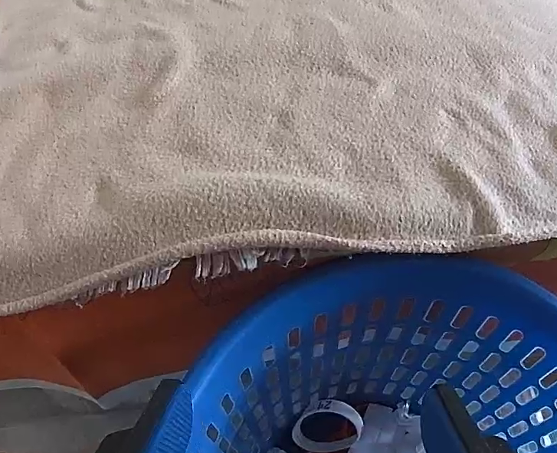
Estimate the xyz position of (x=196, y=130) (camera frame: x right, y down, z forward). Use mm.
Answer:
(-36, -43, 205)

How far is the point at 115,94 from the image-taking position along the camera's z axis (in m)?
0.22

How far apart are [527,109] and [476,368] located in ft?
0.56

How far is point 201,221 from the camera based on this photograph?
0.17 meters

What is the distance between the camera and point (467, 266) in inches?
8.83

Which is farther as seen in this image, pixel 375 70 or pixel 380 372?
pixel 380 372

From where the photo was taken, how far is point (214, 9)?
0.26 m

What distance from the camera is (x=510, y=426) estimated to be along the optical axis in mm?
279

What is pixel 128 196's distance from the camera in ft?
0.59

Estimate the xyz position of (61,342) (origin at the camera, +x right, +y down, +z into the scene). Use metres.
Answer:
(-0.117, 0.059, 0.228)

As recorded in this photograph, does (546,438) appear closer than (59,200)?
No

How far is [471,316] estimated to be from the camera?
0.25m

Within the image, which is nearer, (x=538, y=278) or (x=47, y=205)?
(x=47, y=205)

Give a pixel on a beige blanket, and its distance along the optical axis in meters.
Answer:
(301,78), 0.229 meters

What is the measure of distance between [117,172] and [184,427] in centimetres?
12.0

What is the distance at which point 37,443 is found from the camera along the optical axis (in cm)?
38.7

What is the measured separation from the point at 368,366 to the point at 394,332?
5.4cm

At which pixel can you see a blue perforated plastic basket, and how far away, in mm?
(554, 400), 232 mm

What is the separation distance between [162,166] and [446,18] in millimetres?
205
